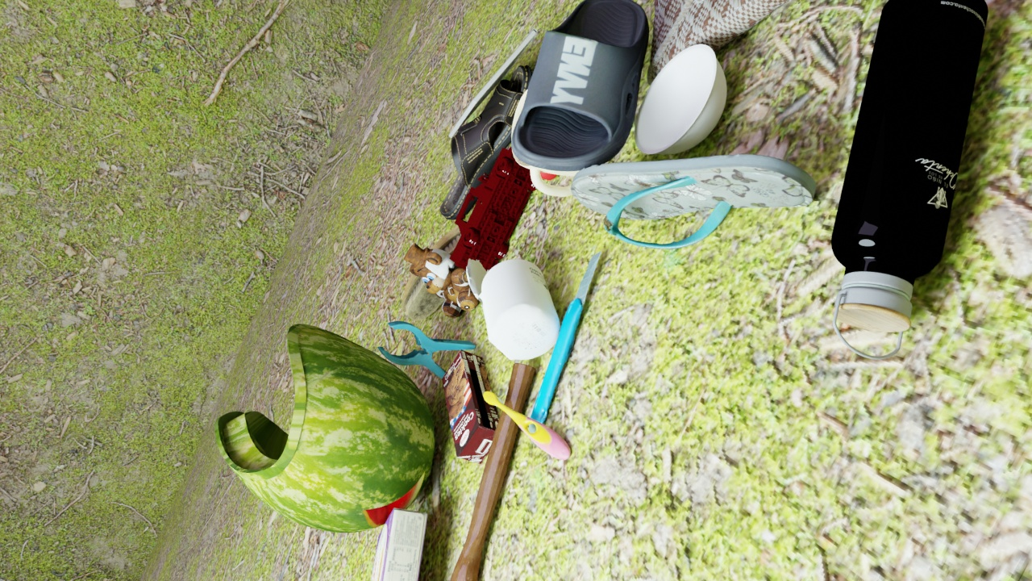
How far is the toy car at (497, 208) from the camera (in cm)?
99.1
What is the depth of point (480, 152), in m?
1.102
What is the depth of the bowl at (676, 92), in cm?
69.9
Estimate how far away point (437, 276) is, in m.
0.989
